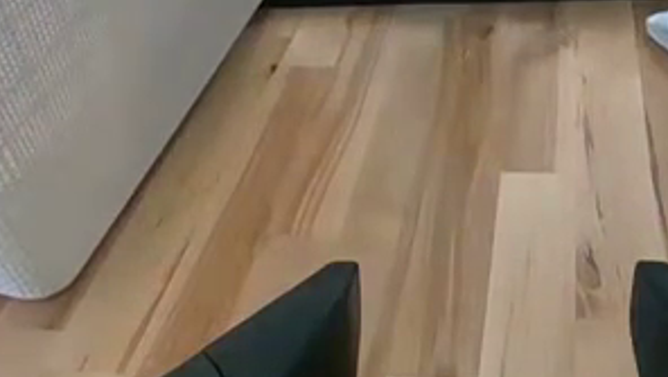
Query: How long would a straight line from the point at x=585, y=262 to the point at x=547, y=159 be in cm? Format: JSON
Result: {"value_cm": 8.6}
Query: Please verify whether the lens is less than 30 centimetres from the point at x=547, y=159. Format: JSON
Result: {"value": false}
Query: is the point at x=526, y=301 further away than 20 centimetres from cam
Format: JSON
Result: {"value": true}
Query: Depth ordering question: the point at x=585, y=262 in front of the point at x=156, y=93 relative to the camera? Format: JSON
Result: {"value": true}
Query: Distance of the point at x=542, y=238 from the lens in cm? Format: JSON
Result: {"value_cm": 39.0}
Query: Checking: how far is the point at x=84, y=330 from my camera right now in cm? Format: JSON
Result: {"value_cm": 41.1}
